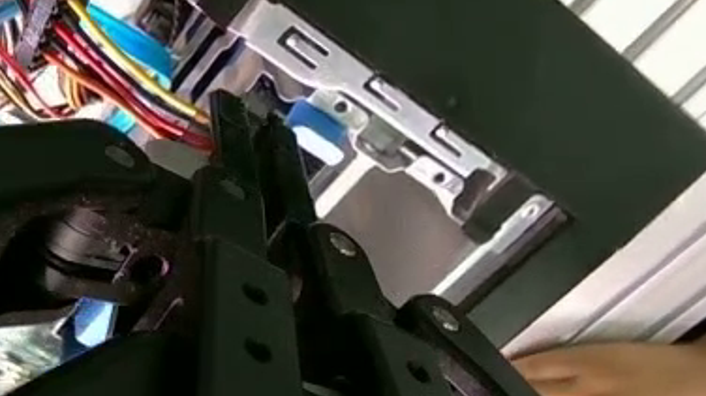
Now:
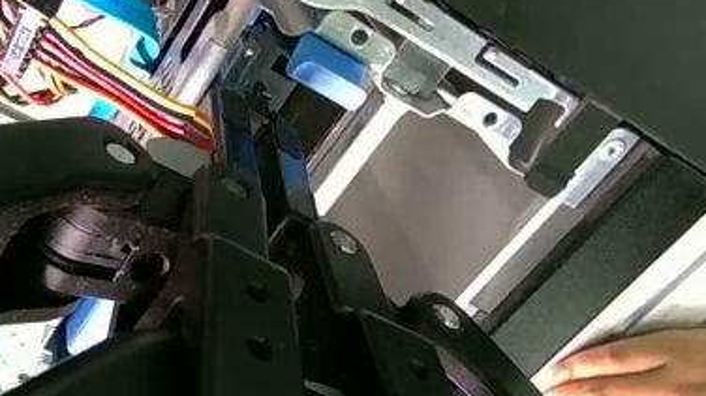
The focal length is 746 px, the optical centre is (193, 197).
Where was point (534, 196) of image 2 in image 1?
[468, 241]
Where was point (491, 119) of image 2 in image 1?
[440, 177]
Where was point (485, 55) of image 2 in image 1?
[437, 132]
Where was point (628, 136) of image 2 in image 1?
[543, 201]
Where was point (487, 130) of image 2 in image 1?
[436, 186]
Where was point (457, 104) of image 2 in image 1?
[414, 163]
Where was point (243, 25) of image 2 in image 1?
[248, 85]
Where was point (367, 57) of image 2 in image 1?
[346, 123]
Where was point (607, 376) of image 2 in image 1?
hidden
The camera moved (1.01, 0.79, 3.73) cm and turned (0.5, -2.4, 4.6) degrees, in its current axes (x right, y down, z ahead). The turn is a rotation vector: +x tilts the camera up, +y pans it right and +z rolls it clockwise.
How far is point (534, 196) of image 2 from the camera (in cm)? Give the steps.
Match in image 1: (468, 241)
Lens distortion: small
With the camera's turn undone = (468, 241) rotated by (-0.5, 2.4, -4.6) degrees = (507, 224)
Shift in y = 224 - 196 = 28 px
Pixels from centre = 224 - 197 = 27 px
Depth = (focal length * move down - pixels from centre * move ahead) / shift = (746 * 0.79 - 27 * 3.73) / 28 = (589.34 - 100.71) / 28 = 488.63 / 28 = 17.5 cm
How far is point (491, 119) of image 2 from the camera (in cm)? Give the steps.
Match in image 1: (440, 177)
Lens distortion: small
With the camera's turn undone = (440, 177) rotated by (-0.5, 2.4, -4.6) degrees = (473, 162)
Shift in y = 162 - 119 = 43 px
Pixels from centre = 162 - 197 = -35 px
Depth = (focal length * move down - pixels from centre * move ahead) / shift = (746 * 0.79 - (-35) * 3.73) / 43 = (589.34 - (-130.55)) / 43 = 719.89 / 43 = 16.7 cm
